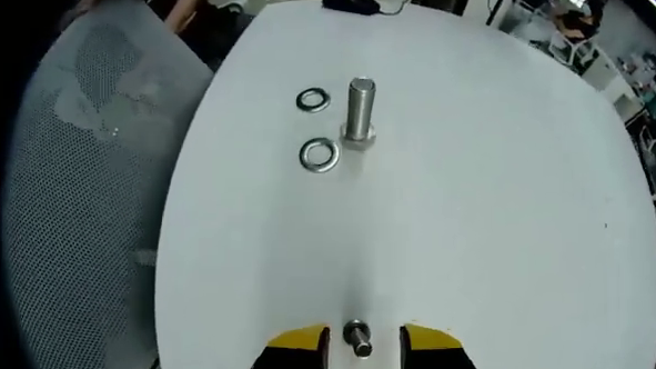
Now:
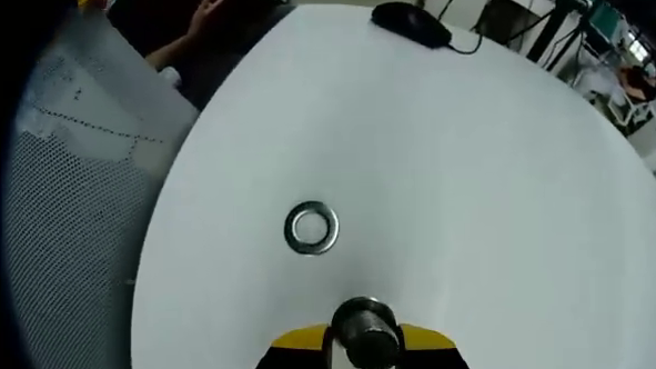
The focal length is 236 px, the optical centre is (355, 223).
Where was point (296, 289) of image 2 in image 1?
[310, 130]
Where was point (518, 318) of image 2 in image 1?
[468, 136]
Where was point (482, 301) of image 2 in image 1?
[434, 124]
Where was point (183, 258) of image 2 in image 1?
[221, 142]
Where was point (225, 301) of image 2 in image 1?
[259, 153]
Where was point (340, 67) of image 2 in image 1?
[309, 34]
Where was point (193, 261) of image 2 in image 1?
[230, 141]
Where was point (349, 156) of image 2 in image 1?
[327, 70]
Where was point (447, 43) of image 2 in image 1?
[379, 10]
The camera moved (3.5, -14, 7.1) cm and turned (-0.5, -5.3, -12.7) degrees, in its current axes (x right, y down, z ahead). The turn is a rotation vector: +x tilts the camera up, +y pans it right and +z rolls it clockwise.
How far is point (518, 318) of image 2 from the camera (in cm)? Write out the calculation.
Match in image 1: (468, 136)
Lens distortion: too large to triangulate
Depth ~ 14.1 cm
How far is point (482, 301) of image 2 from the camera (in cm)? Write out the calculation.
Match in image 1: (434, 124)
Lens distortion: too large to triangulate
Depth ~ 14.5 cm
